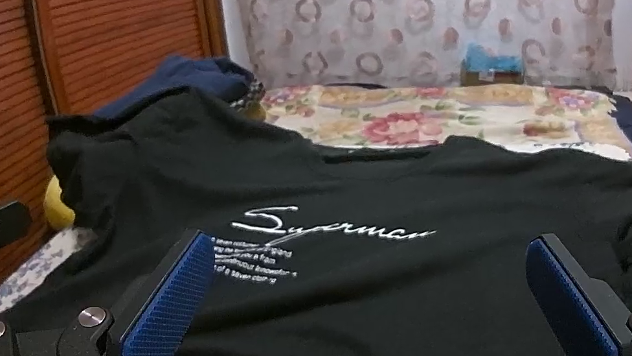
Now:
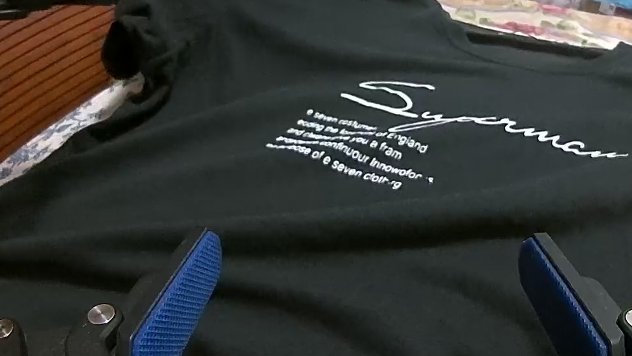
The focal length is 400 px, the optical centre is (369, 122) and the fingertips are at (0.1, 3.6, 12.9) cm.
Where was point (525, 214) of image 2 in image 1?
[358, 284]
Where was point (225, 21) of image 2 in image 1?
[141, 175]
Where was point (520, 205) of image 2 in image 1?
[349, 280]
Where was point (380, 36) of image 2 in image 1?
[255, 172]
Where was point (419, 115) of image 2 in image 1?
[286, 231]
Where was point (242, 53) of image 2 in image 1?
[157, 199]
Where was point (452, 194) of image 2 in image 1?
[310, 279]
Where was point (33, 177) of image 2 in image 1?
[27, 306]
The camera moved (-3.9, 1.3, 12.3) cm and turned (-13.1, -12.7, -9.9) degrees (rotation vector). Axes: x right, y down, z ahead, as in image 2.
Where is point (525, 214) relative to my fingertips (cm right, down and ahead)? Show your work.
Same point in image 1: (358, 284)
Lens distortion: too large to triangulate
Depth ~ 17.7 cm
Right of the camera ~ 7.4 cm
Down from the camera ~ 4.4 cm
From the fingertips = (right, down, depth) - fingertips = (7.4, 4.4, 17.7) - (0.1, 3.6, 12.9) = (7.3, 0.8, 4.8) cm
If I closed now, would that point be between the fingertips? no
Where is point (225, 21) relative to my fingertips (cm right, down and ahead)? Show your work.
Same point in image 1: (141, 175)
Lens distortion: too large to triangulate
Depth ~ 31.1 cm
Right of the camera ~ -12.0 cm
Down from the camera ~ -8.5 cm
From the fingertips = (right, down, depth) - fingertips = (-12.0, -8.5, 31.1) - (0.1, 3.6, 12.9) = (-12.1, -12.1, 18.2) cm
If I closed now, would that point be between the fingertips? no
